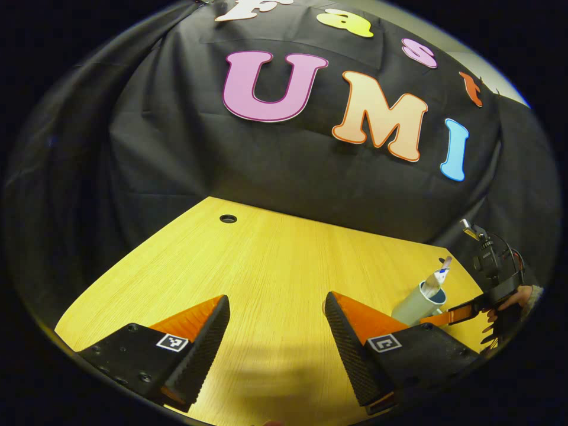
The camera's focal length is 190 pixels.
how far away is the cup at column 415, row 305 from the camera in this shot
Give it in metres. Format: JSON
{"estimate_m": 0.241}
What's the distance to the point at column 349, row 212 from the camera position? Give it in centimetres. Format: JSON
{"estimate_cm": 64.1}
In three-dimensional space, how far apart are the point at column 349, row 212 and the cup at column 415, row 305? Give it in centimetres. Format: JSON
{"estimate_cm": 44.2}
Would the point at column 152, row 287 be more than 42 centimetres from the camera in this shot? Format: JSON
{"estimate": false}
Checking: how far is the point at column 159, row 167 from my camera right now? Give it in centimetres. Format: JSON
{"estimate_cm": 53.3}
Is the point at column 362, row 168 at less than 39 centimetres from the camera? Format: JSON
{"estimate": false}
